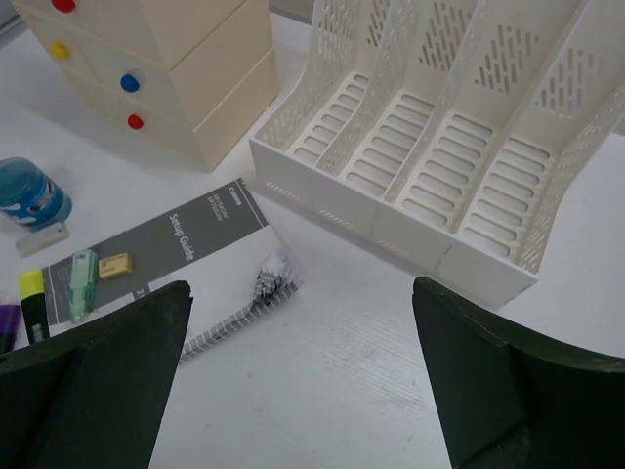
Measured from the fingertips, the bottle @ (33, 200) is 43.0 cm away.
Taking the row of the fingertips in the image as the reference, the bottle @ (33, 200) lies above it.
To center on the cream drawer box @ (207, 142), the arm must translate left.
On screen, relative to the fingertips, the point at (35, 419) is lower.
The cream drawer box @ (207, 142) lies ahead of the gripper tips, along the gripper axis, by 31.4 cm.
